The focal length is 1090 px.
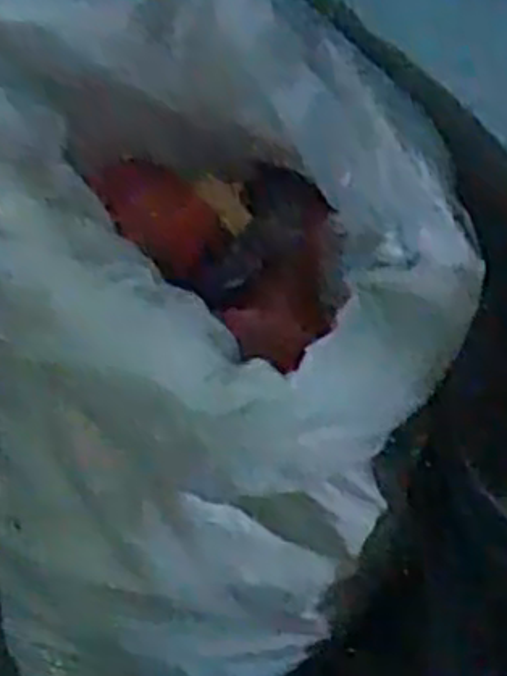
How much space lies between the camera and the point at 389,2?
29.60 inches

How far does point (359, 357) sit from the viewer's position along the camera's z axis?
64.9 cm

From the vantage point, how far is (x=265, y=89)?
2.636ft

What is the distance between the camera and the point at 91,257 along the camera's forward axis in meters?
0.674

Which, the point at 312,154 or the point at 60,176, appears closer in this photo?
the point at 60,176

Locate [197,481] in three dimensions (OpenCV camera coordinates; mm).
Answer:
(-33, 84, 633)

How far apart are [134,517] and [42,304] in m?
0.165

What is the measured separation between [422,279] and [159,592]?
0.290m

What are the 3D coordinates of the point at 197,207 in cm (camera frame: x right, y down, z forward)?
(-4.2, -9.8, 84.2)

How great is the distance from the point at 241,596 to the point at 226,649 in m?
0.069

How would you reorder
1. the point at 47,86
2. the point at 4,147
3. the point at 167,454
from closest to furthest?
1. the point at 167,454
2. the point at 4,147
3. the point at 47,86

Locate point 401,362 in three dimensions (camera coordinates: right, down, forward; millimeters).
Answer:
(91, 15, 669)

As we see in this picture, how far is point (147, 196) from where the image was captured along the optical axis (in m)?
0.837

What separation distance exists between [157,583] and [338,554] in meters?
0.130

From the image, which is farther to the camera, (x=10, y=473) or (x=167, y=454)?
(x=10, y=473)

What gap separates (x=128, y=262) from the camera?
0.676m

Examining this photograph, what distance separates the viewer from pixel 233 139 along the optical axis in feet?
2.717

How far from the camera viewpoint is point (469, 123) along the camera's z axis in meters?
0.832

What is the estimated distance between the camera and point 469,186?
86.0cm

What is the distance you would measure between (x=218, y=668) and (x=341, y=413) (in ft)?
0.996

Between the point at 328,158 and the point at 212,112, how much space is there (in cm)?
9.3

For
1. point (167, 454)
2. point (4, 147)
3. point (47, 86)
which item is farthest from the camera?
point (47, 86)
